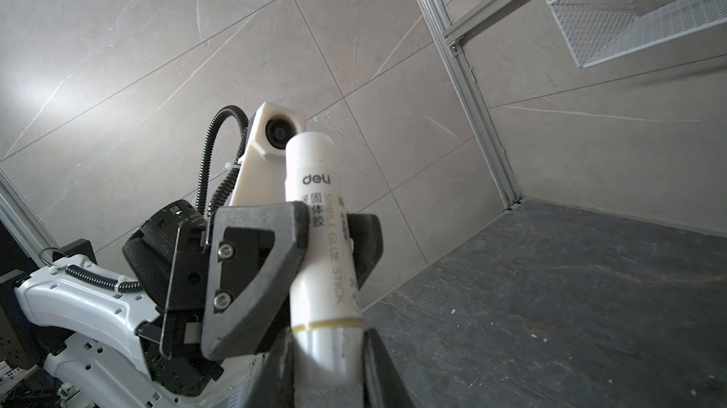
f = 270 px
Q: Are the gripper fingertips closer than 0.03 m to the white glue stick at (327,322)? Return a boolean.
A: True
